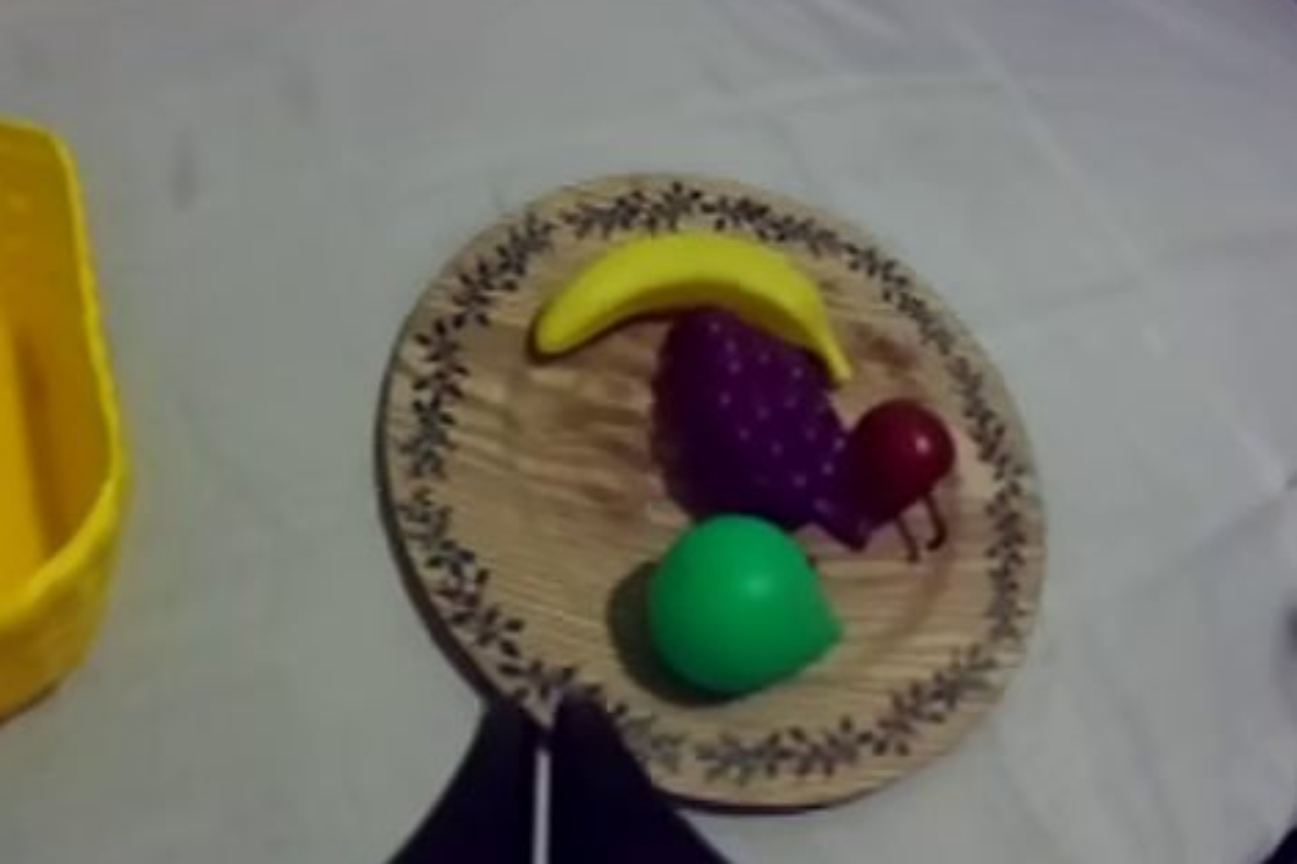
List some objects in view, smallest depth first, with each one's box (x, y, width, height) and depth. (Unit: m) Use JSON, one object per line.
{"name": "green toy fruit", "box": [648, 516, 194, 180], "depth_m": 0.397}
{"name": "purple toy grapes", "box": [657, 309, 218, 240], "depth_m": 0.440}
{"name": "wooden plate", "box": [378, 174, 665, 635], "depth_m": 0.459}
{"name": "red toy cherry", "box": [847, 400, 108, 160], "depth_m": 0.460}
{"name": "yellow toy banana", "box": [533, 232, 320, 154], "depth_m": 0.496}

